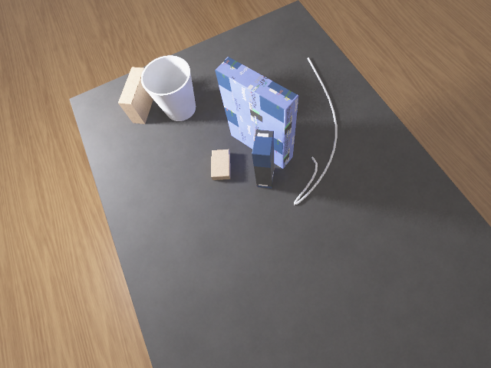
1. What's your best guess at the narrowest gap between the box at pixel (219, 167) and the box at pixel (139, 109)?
About 16.3 cm
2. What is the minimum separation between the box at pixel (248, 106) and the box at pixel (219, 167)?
About 3.1 cm
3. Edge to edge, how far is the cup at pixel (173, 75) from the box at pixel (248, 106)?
About 8.3 cm
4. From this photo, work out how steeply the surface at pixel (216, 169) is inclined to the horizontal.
About 0 degrees
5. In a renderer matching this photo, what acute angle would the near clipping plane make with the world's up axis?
About 67 degrees
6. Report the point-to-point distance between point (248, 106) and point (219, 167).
About 14.4 cm
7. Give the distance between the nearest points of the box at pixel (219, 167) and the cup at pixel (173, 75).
About 9.8 cm
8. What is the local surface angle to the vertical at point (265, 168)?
About 0 degrees
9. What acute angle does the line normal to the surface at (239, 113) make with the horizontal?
About 0 degrees
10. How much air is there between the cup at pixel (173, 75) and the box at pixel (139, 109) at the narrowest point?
About 2.5 cm
